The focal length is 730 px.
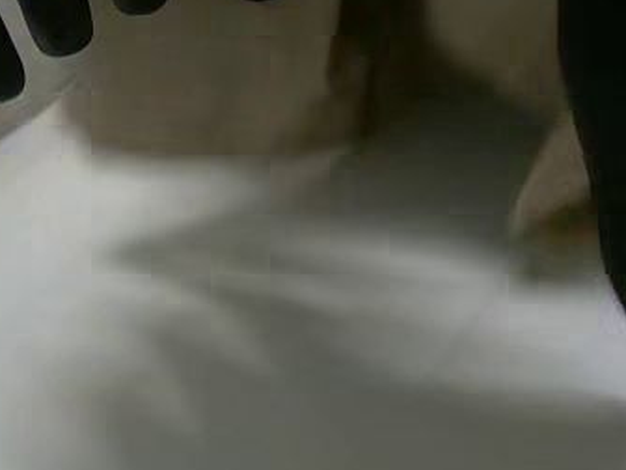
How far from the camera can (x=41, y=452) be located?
0.655 feet

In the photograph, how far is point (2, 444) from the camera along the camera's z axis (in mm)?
207

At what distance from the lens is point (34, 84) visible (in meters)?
0.631

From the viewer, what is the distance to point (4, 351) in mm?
250

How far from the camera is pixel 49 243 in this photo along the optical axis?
31.9 cm

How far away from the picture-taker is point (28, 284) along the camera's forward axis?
290 millimetres

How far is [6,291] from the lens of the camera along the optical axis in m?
0.293
